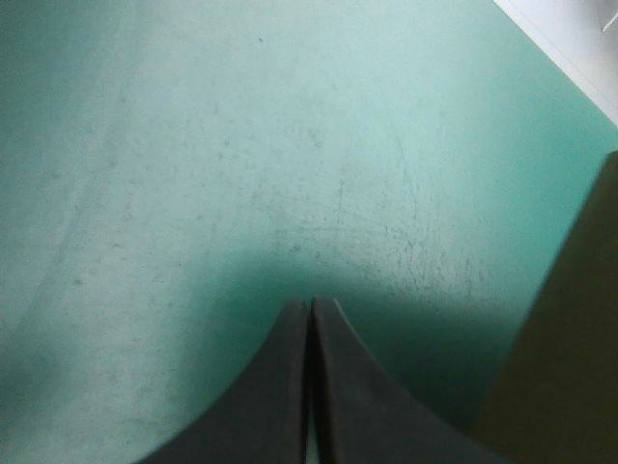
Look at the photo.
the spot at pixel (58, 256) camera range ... 22.7 cm.
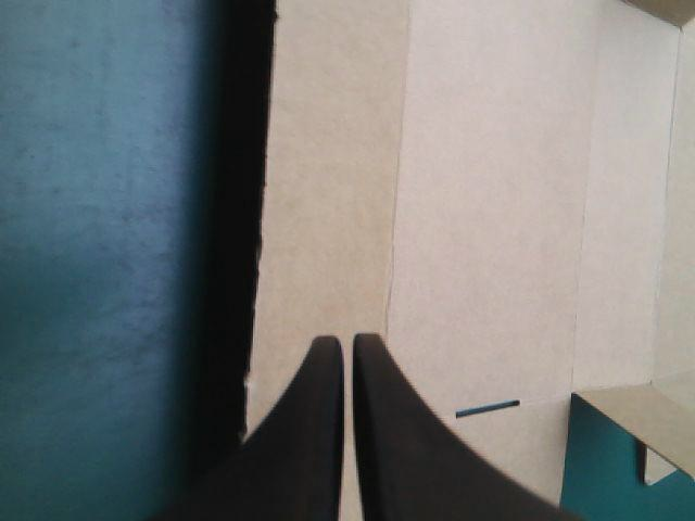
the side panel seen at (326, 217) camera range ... 25.4 cm.
